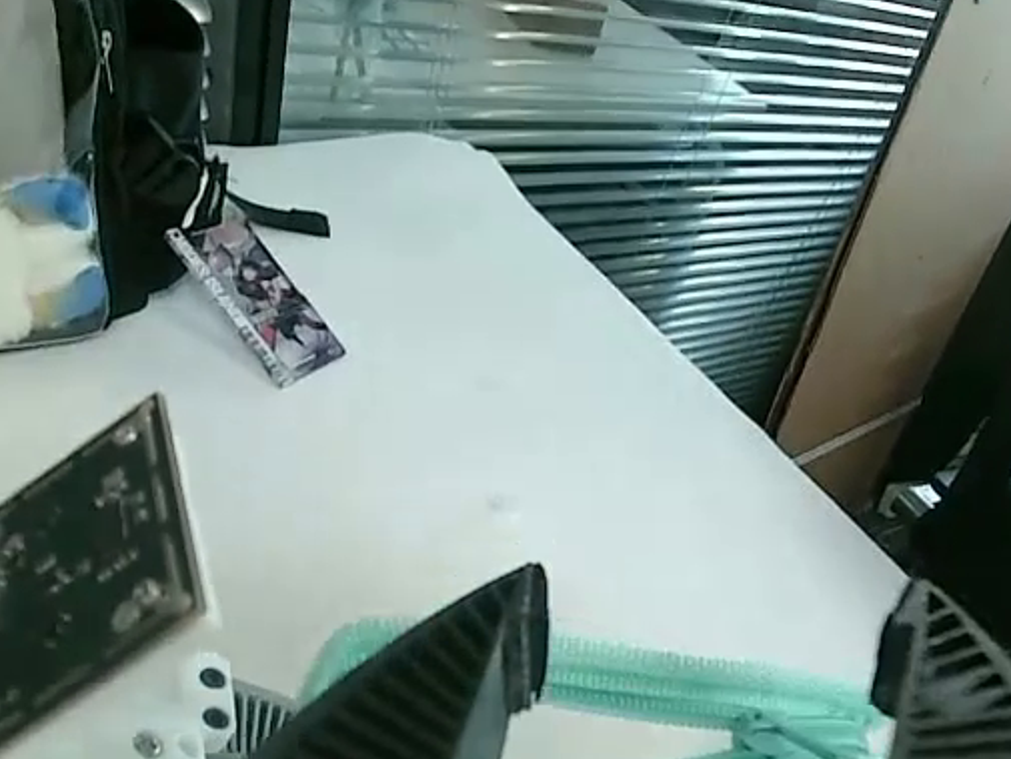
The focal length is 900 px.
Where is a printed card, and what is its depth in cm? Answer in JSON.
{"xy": [255, 299], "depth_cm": 49.9}
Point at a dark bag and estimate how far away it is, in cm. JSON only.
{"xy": [147, 131], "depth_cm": 44.3}
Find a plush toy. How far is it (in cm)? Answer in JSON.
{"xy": [5, 249], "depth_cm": 41.1}
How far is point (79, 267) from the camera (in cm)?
43.7
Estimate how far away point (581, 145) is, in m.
0.876
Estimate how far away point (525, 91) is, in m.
0.800
